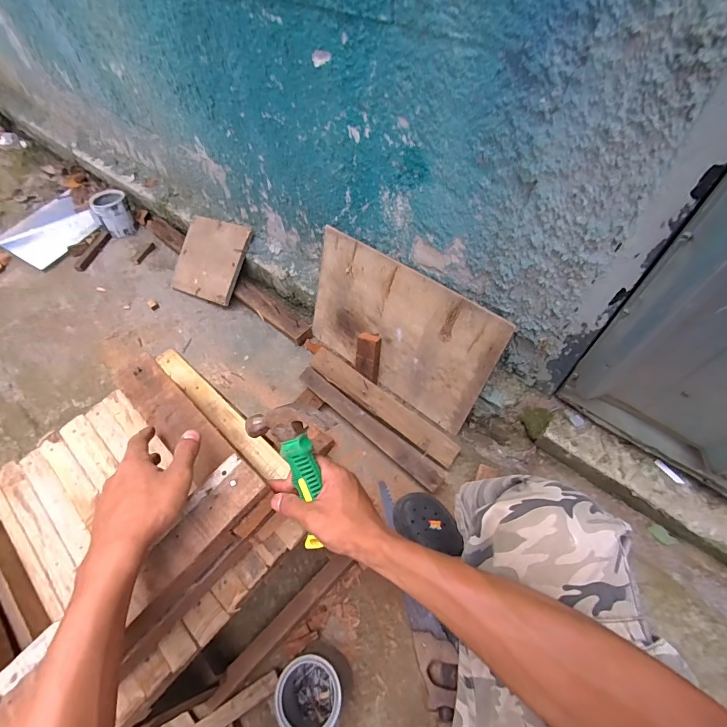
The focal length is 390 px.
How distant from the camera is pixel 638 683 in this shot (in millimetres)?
256

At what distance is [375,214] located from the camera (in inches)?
32.16

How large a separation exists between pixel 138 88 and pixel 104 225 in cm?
56.3

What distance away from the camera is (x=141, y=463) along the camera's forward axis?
366 mm

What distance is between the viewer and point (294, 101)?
2.403 feet

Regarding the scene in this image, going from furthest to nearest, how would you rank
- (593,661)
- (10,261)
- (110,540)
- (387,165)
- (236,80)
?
1. (10,261)
2. (236,80)
3. (387,165)
4. (110,540)
5. (593,661)

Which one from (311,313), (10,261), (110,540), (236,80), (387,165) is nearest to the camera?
(110,540)

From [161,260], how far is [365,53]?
108.2 centimetres

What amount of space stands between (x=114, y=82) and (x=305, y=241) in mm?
744

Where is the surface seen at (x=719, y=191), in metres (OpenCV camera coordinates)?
(0.377, -0.182, 0.407)

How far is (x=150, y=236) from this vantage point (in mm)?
1456

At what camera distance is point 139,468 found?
0.360 meters

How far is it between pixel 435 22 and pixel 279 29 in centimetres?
30.6

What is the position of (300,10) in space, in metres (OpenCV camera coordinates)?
(-0.095, -0.535, 0.591)

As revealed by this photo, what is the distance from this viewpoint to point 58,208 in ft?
5.125

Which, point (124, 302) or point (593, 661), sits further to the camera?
point (124, 302)

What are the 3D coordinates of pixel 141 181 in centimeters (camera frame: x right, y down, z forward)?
(-82.5, -67.6, 145.1)

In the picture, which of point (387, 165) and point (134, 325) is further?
point (134, 325)

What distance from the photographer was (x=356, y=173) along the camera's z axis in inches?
30.27

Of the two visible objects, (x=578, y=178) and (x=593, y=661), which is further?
(x=578, y=178)

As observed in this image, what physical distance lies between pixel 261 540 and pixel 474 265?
1.913 ft

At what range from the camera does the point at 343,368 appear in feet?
3.223

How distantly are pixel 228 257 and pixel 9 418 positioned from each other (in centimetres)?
76.7
